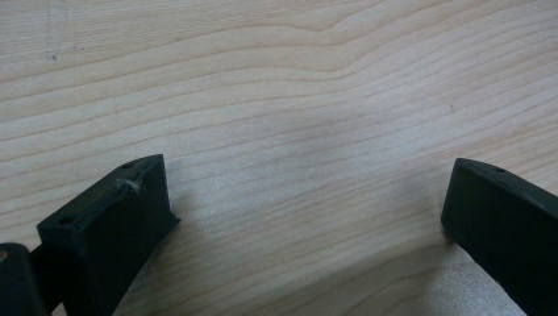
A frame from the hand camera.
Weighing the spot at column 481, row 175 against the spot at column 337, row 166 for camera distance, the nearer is the spot at column 481, row 175.
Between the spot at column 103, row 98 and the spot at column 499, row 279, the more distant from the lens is the spot at column 103, row 98.
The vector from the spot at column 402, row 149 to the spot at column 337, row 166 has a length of 0.03 m.
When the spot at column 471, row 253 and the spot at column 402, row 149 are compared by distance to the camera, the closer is the spot at column 471, row 253.
